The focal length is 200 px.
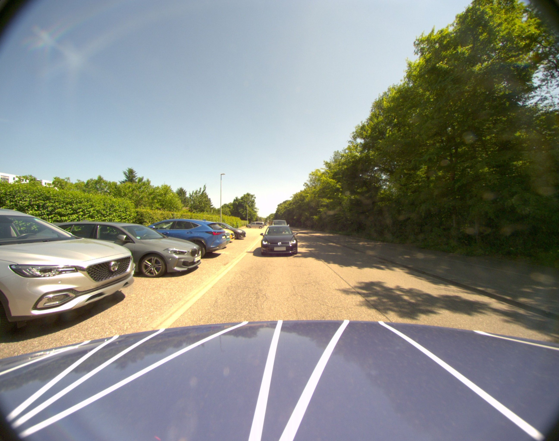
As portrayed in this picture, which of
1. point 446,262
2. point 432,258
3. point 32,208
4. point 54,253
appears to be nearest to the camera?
point 54,253

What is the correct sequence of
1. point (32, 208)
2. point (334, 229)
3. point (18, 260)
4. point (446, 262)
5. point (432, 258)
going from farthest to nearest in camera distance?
1. point (334, 229)
2. point (432, 258)
3. point (446, 262)
4. point (32, 208)
5. point (18, 260)

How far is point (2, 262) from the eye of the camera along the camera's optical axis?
259 cm

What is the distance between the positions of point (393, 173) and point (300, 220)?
52.6m

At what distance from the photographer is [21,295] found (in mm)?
2313

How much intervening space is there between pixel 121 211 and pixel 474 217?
1684 cm

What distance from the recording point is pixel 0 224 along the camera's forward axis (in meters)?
3.25

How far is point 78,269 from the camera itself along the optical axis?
2.84 metres

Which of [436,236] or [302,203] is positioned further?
[302,203]

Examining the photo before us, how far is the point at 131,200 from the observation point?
1460 cm

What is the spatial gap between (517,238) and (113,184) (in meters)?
24.2

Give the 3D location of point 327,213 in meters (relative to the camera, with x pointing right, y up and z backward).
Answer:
(9.13, 1.72, -38.55)

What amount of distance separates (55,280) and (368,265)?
9.23m

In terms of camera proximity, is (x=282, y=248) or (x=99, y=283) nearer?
(x=99, y=283)

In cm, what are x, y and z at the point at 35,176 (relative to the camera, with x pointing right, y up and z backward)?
(-3632, 681, -2906)

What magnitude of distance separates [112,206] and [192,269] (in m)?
7.39

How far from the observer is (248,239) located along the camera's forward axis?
18563 mm

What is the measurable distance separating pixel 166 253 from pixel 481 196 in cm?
1216

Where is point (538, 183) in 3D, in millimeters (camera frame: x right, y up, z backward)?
(9100, 1391, -6922)

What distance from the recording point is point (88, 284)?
117 inches

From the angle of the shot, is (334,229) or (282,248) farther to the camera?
(334,229)

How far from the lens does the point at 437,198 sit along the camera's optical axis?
458 inches

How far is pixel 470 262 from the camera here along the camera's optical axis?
29.5 feet
